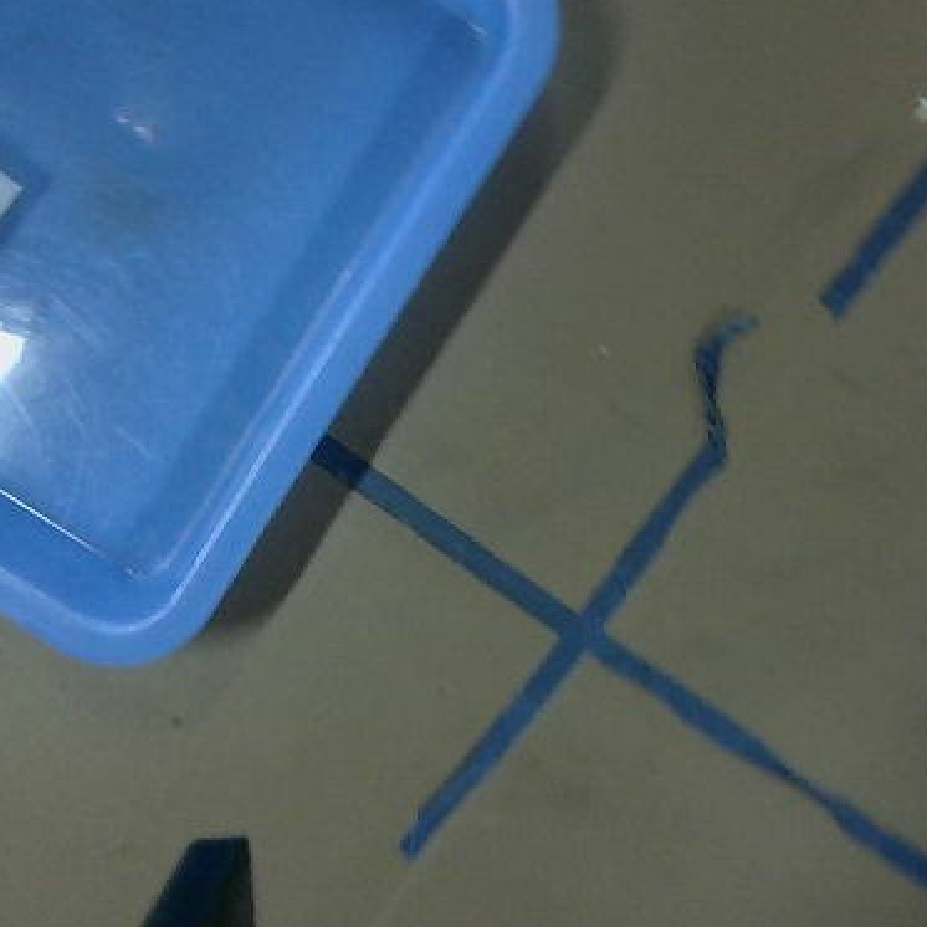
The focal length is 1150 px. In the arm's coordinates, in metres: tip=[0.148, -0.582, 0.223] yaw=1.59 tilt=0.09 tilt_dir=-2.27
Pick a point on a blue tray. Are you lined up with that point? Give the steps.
Blue tray: pixel (249, 68)
Where the gripper would land: (596, 591)
Gap right in the picture ≈ -0.112 m
Gap up in the picture ≈ 0.174 m
Picture right, in the arm's axes = (cos(yaw), sin(yaw)) = (cos(1.59), sin(1.59)) = (-0.019, 1.000)
Picture up, in the arm's axes = (-sin(yaw), cos(yaw)) = (-1.000, -0.019)
Move = gap right · picture right + gap up · picture up = -0.112 · (-0.019, 1.000) + 0.174 · (-1.000, -0.019) = (-0.172, -0.115) m
New position = tip + move = (0.148, -0.582) + (-0.172, -0.115) = (-0.024, -0.697) m
Length of the move = √((-0.172)² + (-0.115)²) = 0.207 m
Lined up (within 0.02 m)? 0.207 ≥ 0.02, so no
